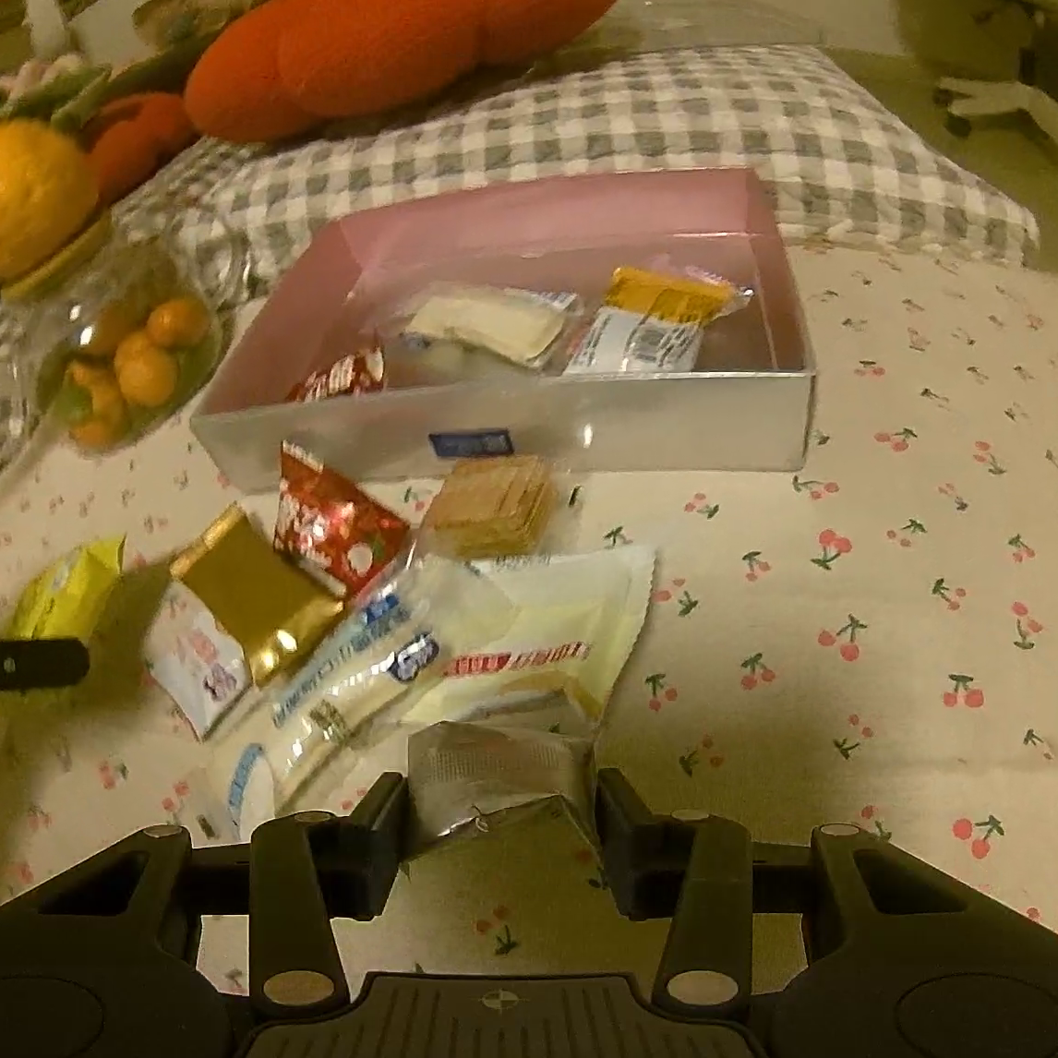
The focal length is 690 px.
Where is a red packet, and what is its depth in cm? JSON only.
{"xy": [333, 527], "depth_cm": 24.1}
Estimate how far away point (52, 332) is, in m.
0.324
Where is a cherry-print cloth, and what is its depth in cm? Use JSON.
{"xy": [964, 635], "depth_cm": 18.5}
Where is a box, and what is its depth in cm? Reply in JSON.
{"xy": [548, 235], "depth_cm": 35.6}
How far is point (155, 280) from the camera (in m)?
0.352
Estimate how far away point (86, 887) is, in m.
0.071
